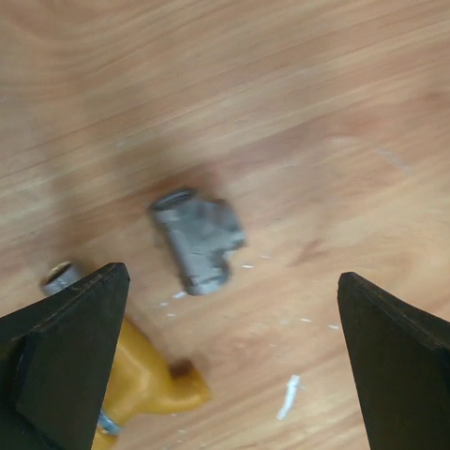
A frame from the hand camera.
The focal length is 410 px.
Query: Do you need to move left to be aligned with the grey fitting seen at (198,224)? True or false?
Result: true
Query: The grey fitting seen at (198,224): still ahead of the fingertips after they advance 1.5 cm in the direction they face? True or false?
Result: true
